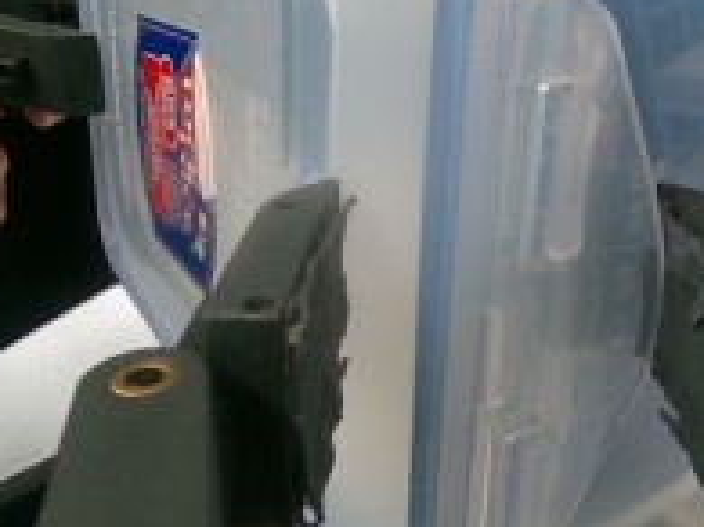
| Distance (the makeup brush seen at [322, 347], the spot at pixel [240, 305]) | can't see any makeup brush |
| container pixel | [268, 12] |
